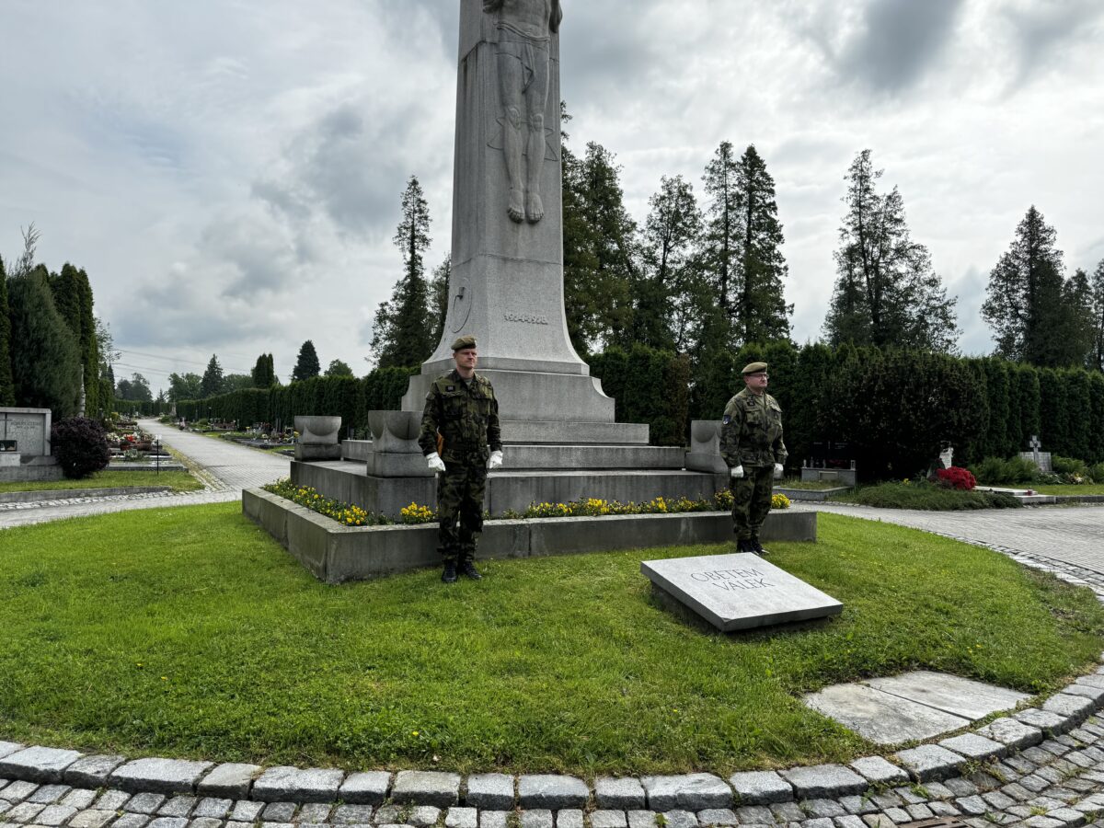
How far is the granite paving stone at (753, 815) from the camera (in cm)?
267.8
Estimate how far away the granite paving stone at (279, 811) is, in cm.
258.0
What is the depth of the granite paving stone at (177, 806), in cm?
260.4
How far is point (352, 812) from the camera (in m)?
2.562
